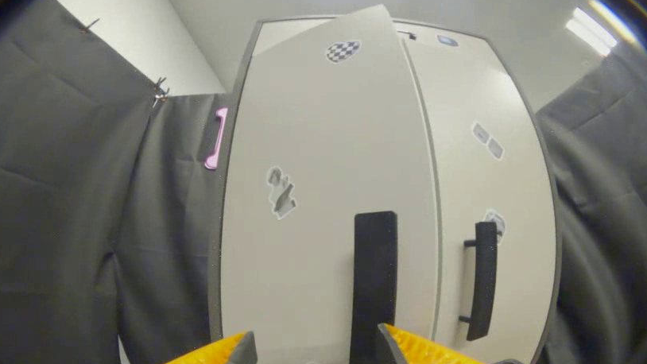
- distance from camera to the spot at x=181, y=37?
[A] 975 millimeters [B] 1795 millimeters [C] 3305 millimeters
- B
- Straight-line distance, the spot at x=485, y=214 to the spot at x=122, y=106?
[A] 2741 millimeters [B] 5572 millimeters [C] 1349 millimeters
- C
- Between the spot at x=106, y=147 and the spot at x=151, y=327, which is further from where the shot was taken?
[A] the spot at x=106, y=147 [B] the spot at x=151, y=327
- A
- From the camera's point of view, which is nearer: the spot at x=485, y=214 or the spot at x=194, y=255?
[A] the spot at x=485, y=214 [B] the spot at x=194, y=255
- A
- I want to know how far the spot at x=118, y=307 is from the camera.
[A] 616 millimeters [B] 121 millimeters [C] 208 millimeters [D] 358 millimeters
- A
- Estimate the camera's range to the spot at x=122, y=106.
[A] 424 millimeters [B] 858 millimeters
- B
